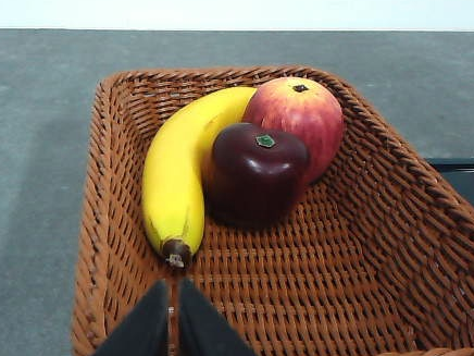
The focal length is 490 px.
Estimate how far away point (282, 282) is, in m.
0.272
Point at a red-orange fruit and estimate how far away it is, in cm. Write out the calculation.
Position in the image: (301, 114)
Edges: (264, 83), (334, 155)
Apparent span = √((334 - 264)² + (155 - 83)²) = 100 px
True span ≈ 6.8 cm
Distance from the camera = focal length × true span / apparent span = 490 × 6.8 / 100 = 33.3 cm
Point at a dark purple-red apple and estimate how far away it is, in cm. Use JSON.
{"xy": [254, 174], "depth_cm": 27.4}
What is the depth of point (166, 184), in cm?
28.2
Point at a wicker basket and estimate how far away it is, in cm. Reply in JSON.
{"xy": [361, 274], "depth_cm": 27.8}
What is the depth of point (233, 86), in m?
0.399
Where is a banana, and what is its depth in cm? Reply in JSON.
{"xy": [182, 170], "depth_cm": 29.5}
